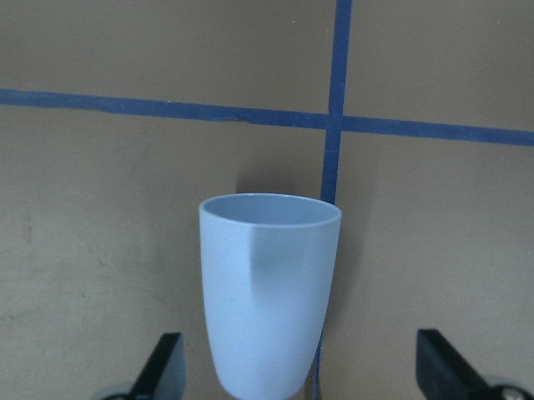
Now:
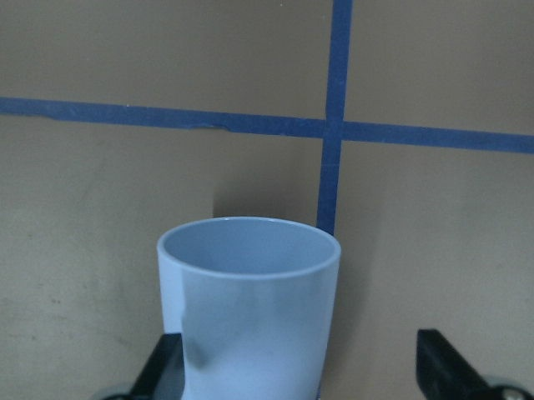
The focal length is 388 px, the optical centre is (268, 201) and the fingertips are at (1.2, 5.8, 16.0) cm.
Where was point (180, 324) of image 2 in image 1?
[218, 269]
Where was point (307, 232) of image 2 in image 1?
[313, 204]
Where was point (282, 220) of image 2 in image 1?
[294, 196]
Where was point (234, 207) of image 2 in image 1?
[253, 186]
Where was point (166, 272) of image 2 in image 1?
[207, 227]
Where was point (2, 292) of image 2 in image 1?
[59, 257]
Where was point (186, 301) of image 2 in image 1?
[225, 248]
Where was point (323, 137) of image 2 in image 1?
[326, 129]
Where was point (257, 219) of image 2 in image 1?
[274, 195]
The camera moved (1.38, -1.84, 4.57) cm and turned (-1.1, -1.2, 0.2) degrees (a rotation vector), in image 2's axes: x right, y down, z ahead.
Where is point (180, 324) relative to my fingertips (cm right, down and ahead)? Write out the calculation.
In image 1: (218, 269)
Lens distortion: small
With the camera's turn undone = (218, 269) rotated by (1.1, 1.2, -0.2) degrees = (227, 261)
Disparity in y = 261 - 324 = -63 px
Pixels from centre = 261 - 201 = 60 px
Depth = (focal length × move down - pixels from centre × move ahead) / disparity = (388 × (-1.84) - 60 × 4.57) / (-63) = (-713.92 - 274.2) / (-63) = -988.12 / (-63) = 15.7 cm
Right of the camera = (x - centre x) × depth / focal length = (180 - 268) × 15.7 / 388 = -3.6 cm
Down from the camera = (y - centre y) × depth / focal length = (324 - 201) × 15.7 / 388 = 5.0 cm
Offset = (right, down, depth) - fingertips = (-3.6, 5.0, 15.7) - (1.2, 5.8, 16.0) = (-4.8, -0.8, -0.3) cm
Would closing now pinch that exact spot? maybe
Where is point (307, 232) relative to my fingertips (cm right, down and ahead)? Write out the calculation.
In image 1: (313, 204)
Lens distortion: small
With the camera's turn undone = (313, 204) rotated by (1.1, 1.2, -0.2) degrees = (321, 196)
Disparity in y = 196 - 232 = -36 px
Pixels from centre = 196 - 201 = -5 px
Depth = (focal length × move down - pixels from centre × move ahead) / disparity = (388 × (-1.84) - (-5) × 4.57) / (-36) = (-713.92 - (-22.85)) / (-36) = -691.07 / (-36) = 19.2 cm
Right of the camera = (x - centre x) × depth / focal length = (307 - 268) × 19.2 / 388 = 1.9 cm
Down from the camera = (y - centre y) × depth / focal length = (232 - 201) × 19.2 / 388 = 1.5 cm
Offset = (right, down, depth) - fingertips = (1.9, 1.5, 19.2) - (1.2, 5.8, 16.0) = (0.7, -4.3, 3.2) cm
Would closing now pinch that exact spot? no
